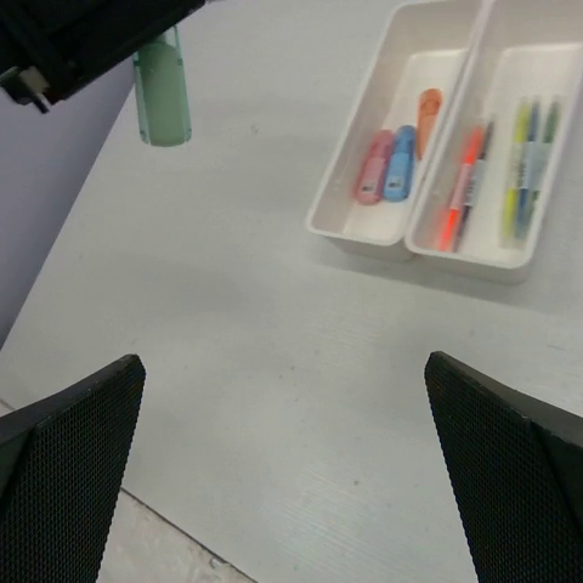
Is the yellow pen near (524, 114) within a radius of 30 centimeters around the gripper fingertips?
Answer: no
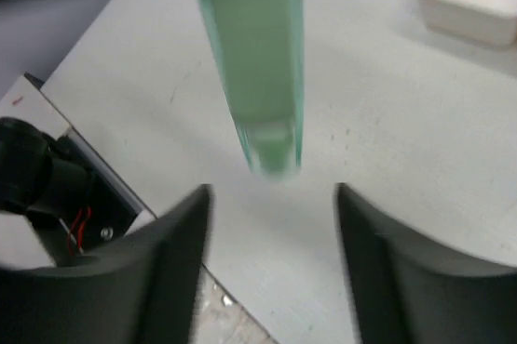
Is the white tray near (488, 13) within a radius of 11 centimeters around the gripper fingertips?
Answer: no
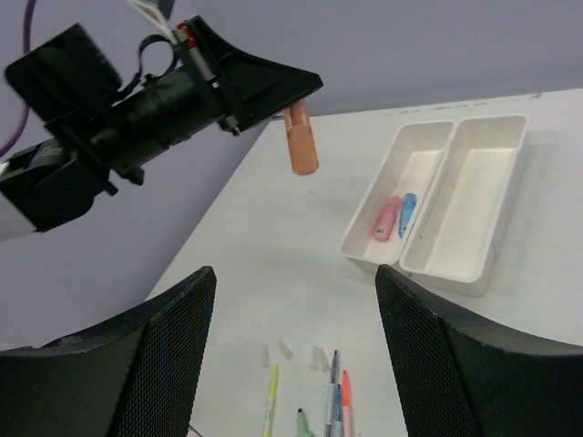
Is the blue-grey pen near (334, 360) within a radius of 80 centimeters around the gripper fingertips?
Answer: yes
